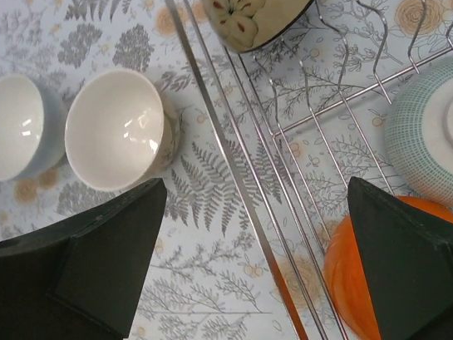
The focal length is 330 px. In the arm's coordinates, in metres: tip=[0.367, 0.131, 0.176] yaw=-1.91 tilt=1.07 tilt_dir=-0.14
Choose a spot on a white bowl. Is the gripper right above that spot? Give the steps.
White bowl: at (30, 113)
Going straight down, the gripper lands at: (315, 193)
Offset right in the image ≈ -0.337 m
Offset up in the image ≈ 0.093 m
Image right, in the arm's axes = (cos(yaw), sin(yaw)) = (cos(-1.91), sin(-1.91)) = (-0.333, -0.943)
Image up, in the arm's axes = (-sin(yaw), cos(yaw)) = (0.943, -0.333)
Move = offset right * image right + offset up * image up = -0.337 * (-0.333, -0.943) + 0.093 * (0.943, -0.333) = (0.200, 0.287) m
Target = tip + move = (0.367, 0.131) + (0.200, 0.287) = (0.567, 0.418) m
Length of the move = sqrt(0.200^2 + 0.287^2) = 0.350 m
Lined up (within 0.02 m)? 0.350 >= 0.02, so no
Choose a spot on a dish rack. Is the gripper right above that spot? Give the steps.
Dish rack: at (252, 74)
Going straight down, the gripper lands at: (315, 193)
Offset right in the image ≈ -0.061 m
Offset up in the image ≈ 0.119 m
Image right, in the arm's axes = (cos(yaw), sin(yaw)) = (cos(-1.91), sin(-1.91)) = (-0.333, -0.943)
Image up, in the arm's axes = (-sin(yaw), cos(yaw)) = (0.943, -0.333)
Move = offset right * image right + offset up * image up = -0.061 * (-0.333, -0.943) + 0.119 * (0.943, -0.333) = (0.133, 0.018) m
Target = tip + move = (0.367, 0.131) + (0.133, 0.018) = (0.500, 0.149) m
Length of the move = sqrt(0.133^2 + 0.018^2) = 0.134 m
Lined up (within 0.02 m)? 0.134 >= 0.02, so no
